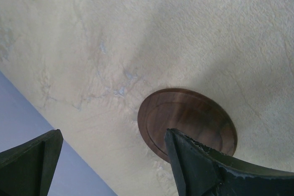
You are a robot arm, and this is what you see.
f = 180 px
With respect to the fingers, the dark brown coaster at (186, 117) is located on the right.
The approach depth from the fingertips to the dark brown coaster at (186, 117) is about 1.2 centimeters.
